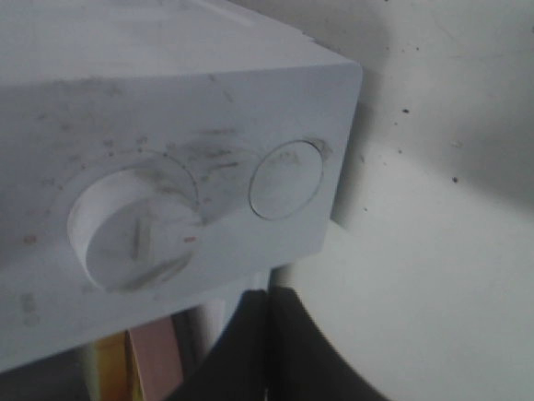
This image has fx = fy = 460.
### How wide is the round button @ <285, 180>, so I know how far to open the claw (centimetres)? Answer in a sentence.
The physical width of the round button @ <285, 180> comes out to 3.5 cm.

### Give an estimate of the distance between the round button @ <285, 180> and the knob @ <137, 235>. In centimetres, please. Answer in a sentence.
The Euclidean distance from the round button @ <285, 180> to the knob @ <137, 235> measures 6.6 cm.

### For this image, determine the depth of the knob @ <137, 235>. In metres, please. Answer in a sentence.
Measured from the camera, the knob @ <137, 235> is 0.134 m away.

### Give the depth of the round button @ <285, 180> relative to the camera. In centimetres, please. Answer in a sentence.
In this image, the depth of the round button @ <285, 180> is roughly 17.8 cm.

